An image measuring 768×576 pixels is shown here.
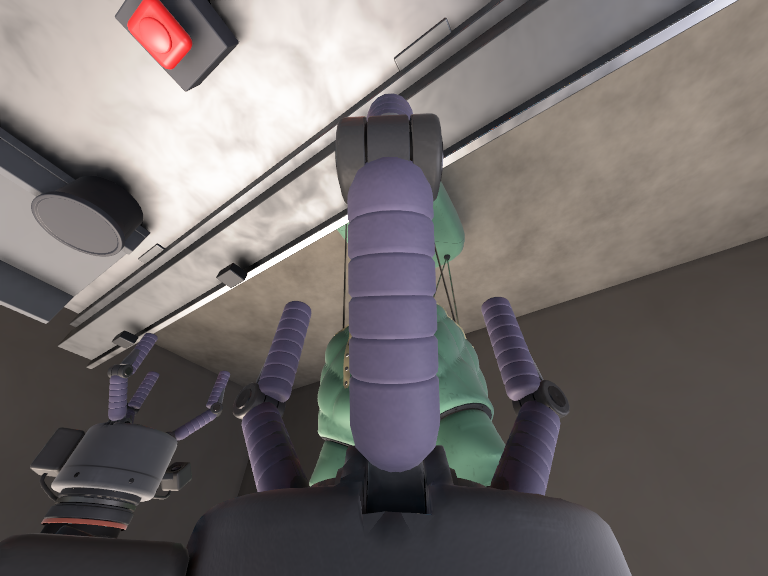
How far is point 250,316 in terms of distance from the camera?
1912 mm

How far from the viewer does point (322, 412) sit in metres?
0.66

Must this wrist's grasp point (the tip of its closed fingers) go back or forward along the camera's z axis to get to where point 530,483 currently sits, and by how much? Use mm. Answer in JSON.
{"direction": "back", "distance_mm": 49}

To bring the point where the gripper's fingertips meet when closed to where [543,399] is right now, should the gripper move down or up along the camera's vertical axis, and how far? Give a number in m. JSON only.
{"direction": "down", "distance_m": 0.053}

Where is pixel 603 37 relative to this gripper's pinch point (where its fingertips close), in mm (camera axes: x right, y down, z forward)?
(210, -233, 158)

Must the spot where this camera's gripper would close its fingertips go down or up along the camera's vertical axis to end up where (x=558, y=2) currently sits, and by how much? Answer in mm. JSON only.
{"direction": "up", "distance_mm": 251}

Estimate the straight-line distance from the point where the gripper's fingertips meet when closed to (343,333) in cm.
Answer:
64.9

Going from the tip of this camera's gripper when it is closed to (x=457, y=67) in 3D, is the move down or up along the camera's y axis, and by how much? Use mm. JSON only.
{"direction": "up", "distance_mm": 218}

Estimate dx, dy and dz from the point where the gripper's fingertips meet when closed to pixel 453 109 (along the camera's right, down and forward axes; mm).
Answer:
(74, -191, 204)

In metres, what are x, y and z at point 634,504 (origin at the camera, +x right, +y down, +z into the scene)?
(0.958, 0.828, 1.135)

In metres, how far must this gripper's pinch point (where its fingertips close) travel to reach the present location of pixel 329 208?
0.32

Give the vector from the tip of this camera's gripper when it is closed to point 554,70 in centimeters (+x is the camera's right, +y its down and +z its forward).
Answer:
(17.3, -21.5, 17.7)

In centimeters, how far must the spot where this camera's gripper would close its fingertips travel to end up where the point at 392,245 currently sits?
9.2

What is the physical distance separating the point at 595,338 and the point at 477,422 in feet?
4.56

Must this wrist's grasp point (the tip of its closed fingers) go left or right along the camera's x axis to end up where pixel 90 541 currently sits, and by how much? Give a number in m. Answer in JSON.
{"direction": "left", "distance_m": 0.041}

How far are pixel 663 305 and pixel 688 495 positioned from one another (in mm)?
831

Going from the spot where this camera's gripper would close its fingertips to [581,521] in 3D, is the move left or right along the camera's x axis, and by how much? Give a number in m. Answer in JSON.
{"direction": "right", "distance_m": 0.023}

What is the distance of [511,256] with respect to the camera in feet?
5.02

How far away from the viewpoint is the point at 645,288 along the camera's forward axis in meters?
1.57

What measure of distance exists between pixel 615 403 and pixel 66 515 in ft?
5.75
